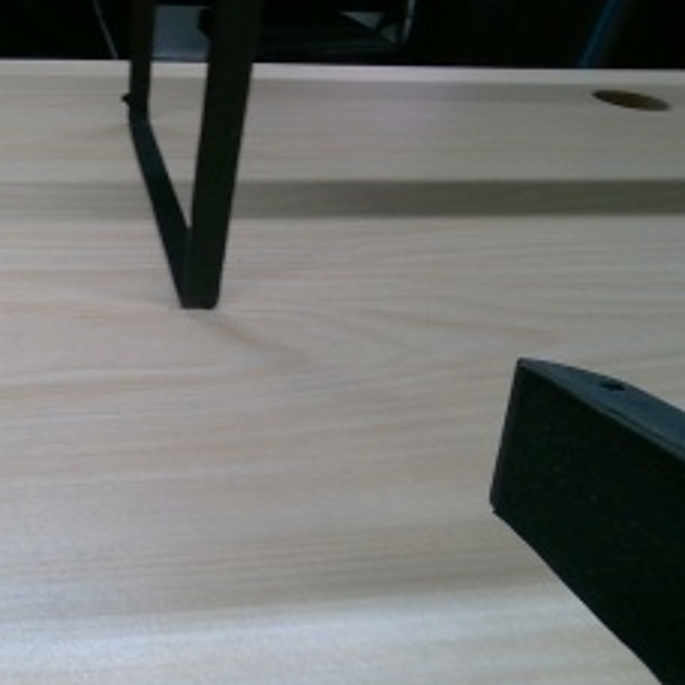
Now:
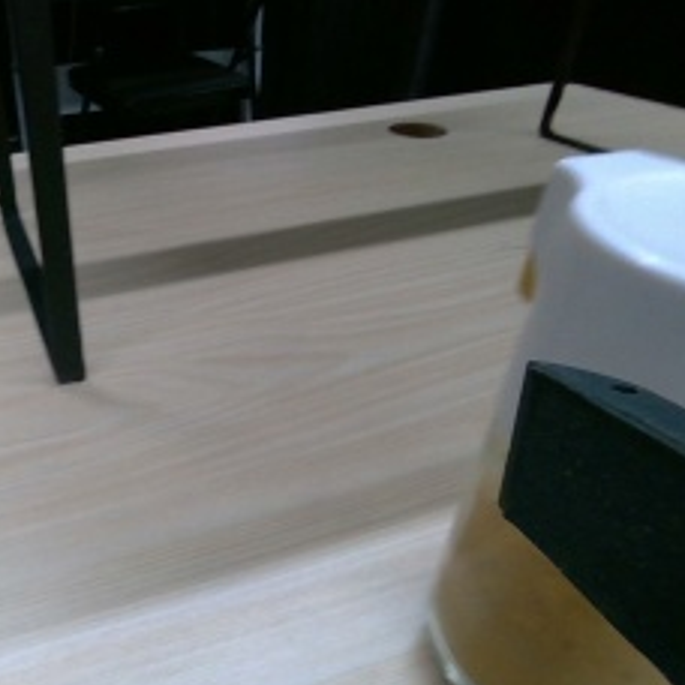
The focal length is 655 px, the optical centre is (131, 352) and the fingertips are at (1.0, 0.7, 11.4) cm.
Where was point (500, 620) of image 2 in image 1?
out of view
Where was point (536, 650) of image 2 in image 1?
out of view
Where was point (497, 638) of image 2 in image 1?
out of view
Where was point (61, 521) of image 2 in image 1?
[173, 475]
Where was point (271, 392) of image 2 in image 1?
[456, 364]
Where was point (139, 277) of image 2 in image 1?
[289, 206]
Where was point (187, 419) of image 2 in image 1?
[345, 377]
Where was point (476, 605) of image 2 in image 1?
out of view
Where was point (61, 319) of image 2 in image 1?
[202, 237]
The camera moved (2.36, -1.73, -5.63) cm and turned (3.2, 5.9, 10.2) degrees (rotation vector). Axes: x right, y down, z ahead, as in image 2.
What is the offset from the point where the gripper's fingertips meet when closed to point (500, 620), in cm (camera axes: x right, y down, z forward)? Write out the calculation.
Match in image 1: out of view, so can't triangulate
Estimated depth: about 14.0 cm
Right of the camera = (x - centre x) * depth / focal length = (500 - 131) * 14.0 / 655 = 7.9 cm
Down from the camera = (y - centre y) * depth / focal length = (620 - 352) * 14.0 / 655 = 5.7 cm
Offset = (right, down, depth) - fingertips = (7.9, 5.7, 14.0) - (1.0, 0.7, 11.4) = (6.9, 5.0, 2.6) cm
Would the fingertips close on that exact spot? no
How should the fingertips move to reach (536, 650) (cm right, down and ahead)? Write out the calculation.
Match in image 1: out of view, so can't triangulate
Estimated depth: about 13.5 cm
Right of the camera = (x - centre x) * depth / focal length = (536 - 131) * 13.5 / 655 = 8.3 cm
Down from the camera = (y - centre y) * depth / focal length = (650 - 352) * 13.5 / 655 = 6.1 cm
Offset = (right, down, depth) - fingertips = (8.3, 6.1, 13.5) - (1.0, 0.7, 11.4) = (7.3, 5.4, 2.1) cm
Would the fingertips close on that exact spot? no
